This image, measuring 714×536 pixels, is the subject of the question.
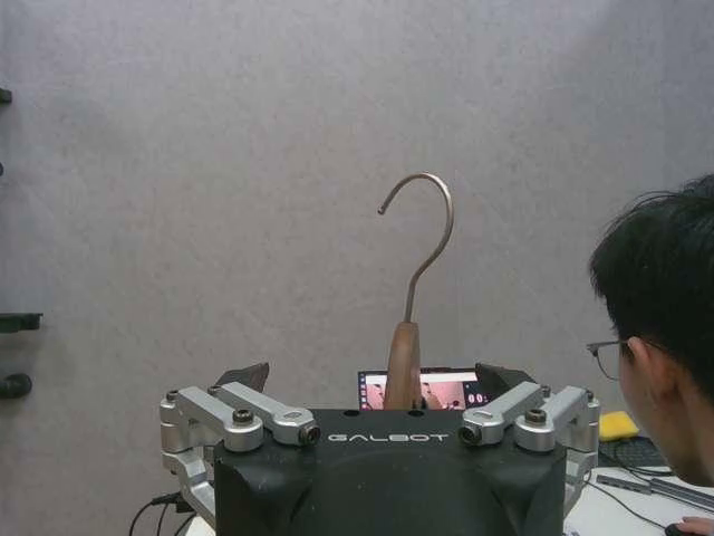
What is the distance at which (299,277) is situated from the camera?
3.752ft

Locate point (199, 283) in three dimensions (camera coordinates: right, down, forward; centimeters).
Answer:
(-39.2, 3.2, 111.9)

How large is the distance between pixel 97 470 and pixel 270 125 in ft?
3.214

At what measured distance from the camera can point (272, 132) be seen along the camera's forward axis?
1148 millimetres

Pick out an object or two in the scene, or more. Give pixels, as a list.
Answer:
- metal hook (450,216)

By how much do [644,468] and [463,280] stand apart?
2.013 ft

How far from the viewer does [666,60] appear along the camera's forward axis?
49.15 inches

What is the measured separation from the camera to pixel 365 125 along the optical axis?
1172mm

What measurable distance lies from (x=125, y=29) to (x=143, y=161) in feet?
1.136

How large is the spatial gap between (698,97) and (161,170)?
55.99 inches

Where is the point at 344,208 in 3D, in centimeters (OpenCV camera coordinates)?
(-2.1, -16.5, 116.0)

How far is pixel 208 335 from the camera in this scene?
1.118 meters

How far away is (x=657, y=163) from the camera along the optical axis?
1.253m

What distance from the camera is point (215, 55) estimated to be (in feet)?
3.739

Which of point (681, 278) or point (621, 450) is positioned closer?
point (681, 278)

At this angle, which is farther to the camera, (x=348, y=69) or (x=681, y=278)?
(x=348, y=69)

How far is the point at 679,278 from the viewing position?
0.310 metres
